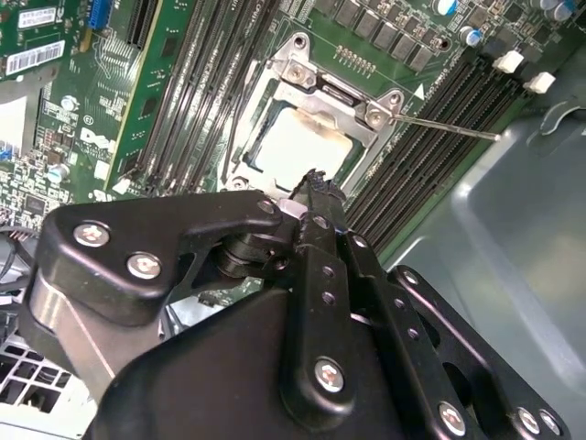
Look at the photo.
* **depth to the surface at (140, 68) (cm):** 14.8
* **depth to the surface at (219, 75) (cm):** 17.9
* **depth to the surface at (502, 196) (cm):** 18.6
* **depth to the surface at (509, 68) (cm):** 16.0
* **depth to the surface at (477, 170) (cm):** 20.7
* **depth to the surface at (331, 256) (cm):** 10.2
